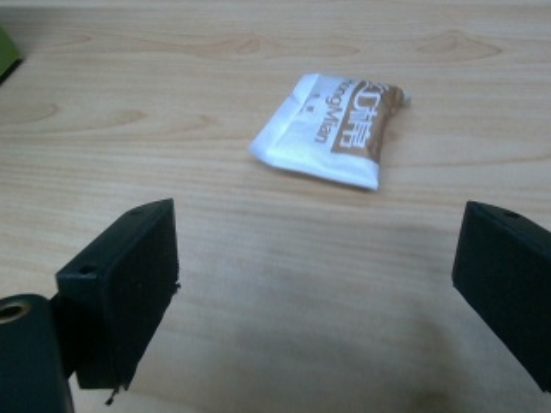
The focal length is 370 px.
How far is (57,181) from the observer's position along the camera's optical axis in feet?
0.536

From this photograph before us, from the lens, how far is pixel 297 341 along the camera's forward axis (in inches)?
4.45

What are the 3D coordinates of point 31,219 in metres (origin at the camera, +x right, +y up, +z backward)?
(-0.100, -0.005, -0.153)

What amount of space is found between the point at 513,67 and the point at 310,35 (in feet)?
0.333

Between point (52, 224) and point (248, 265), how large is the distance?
0.276ft

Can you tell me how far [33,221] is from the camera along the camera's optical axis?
152 mm

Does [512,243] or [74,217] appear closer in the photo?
[512,243]

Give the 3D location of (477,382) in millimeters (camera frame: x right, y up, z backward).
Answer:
(56, -48, -101)

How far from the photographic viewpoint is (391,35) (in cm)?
19.6

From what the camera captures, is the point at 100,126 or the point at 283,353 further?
the point at 100,126

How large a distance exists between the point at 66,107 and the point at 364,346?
18.4 cm

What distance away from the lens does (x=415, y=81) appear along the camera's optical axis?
17.3 centimetres

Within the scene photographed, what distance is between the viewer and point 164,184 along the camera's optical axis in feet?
0.509

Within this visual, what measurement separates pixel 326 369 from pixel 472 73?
0.148 m

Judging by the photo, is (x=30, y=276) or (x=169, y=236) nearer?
(x=169, y=236)

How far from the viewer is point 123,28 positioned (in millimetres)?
234

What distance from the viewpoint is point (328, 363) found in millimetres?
108
